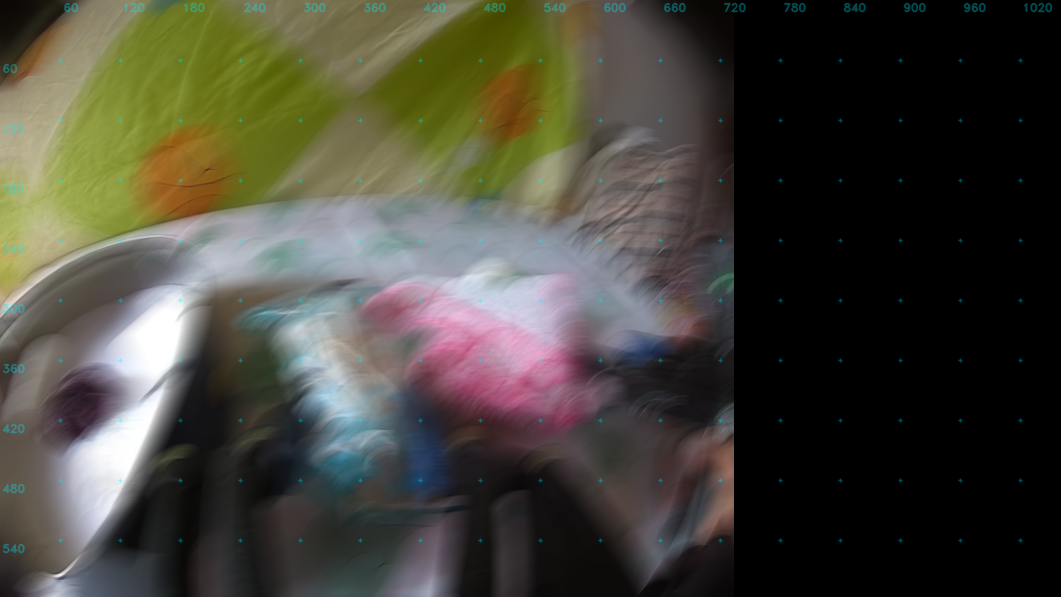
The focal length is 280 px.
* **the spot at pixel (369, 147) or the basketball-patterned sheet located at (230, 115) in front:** basketball-patterned sheet located at (230, 115)
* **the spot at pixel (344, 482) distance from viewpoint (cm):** 8.2
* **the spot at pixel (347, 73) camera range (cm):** 27.4
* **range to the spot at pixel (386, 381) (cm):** 10.0
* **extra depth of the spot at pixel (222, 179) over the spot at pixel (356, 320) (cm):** 22.3
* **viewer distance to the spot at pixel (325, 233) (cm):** 33.6
